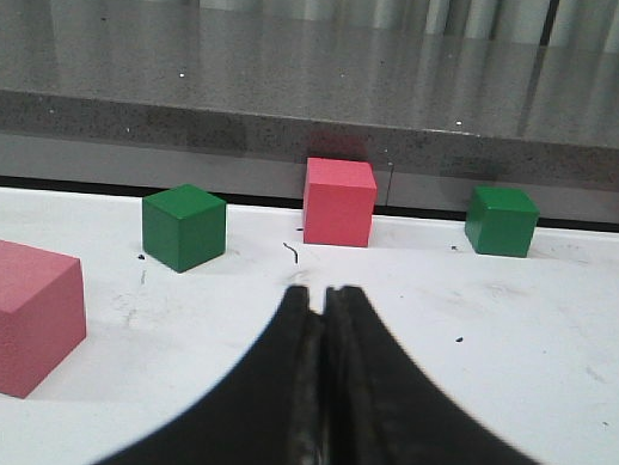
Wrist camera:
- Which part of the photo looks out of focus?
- The dark gripper in the foreground
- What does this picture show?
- Red or pink and green blocks sit on a white surface in front of a grey ledge, with a dark, blurry gripper in the foreground.
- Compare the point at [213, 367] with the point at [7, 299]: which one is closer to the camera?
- the point at [7, 299]
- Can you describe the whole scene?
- Four plain blocks, two green and two red or pink, are spread over a white surface with a few dark marks on it. A dark gripper reaches in from the bottom of the view, and a speckled grey ledge runs across the background. The pinkish block at the left is cut off by the edge of the photo.
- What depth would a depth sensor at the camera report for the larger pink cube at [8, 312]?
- 12.4 inches
